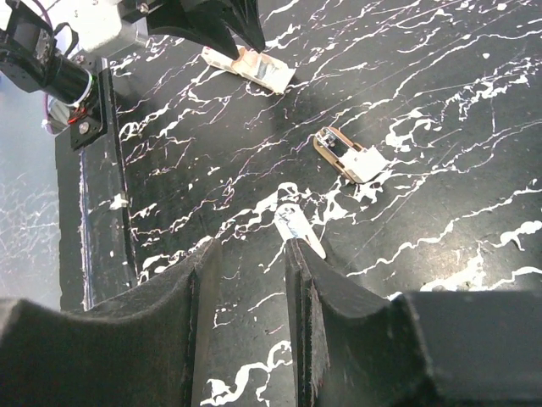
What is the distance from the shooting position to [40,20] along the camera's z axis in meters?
0.433

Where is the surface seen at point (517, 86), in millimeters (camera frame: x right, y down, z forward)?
(199, -97, 266)

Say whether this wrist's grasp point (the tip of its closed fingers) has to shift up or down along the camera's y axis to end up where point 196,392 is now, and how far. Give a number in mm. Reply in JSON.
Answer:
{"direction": "down", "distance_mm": 44}

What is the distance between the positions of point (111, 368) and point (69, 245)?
47.1 centimetres

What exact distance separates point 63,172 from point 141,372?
54.2cm

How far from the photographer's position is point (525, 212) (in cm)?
24.2

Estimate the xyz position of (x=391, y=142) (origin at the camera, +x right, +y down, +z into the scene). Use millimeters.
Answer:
(108, -58, 299)

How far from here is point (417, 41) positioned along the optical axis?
1.030 feet

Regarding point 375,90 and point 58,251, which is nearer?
point 375,90

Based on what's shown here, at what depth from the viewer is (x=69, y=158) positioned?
509 mm

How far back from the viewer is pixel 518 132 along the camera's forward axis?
0.257m

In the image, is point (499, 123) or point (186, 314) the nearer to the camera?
point (186, 314)

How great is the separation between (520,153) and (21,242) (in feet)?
2.098

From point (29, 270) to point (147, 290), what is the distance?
515 mm

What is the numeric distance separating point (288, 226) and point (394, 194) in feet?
0.318

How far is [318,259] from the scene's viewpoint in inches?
4.41

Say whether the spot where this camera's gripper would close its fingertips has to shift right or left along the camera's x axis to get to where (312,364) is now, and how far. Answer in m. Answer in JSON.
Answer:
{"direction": "right", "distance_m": 0.019}

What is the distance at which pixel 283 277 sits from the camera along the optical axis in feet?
1.012

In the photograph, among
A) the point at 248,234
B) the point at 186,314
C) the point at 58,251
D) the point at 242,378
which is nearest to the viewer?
the point at 186,314

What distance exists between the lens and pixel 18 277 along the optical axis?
488 millimetres

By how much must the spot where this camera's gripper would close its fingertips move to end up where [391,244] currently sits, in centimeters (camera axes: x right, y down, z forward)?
(10.8, 1.5, 12.6)

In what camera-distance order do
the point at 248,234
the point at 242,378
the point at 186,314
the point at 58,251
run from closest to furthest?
the point at 186,314
the point at 242,378
the point at 248,234
the point at 58,251

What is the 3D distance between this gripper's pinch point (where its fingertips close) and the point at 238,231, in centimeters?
19.5

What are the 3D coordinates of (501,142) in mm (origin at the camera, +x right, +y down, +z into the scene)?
(182, -50, 260)

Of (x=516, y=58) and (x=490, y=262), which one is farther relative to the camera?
(x=516, y=58)

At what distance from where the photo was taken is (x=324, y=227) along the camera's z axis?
0.997 feet

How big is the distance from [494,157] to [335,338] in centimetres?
26.2
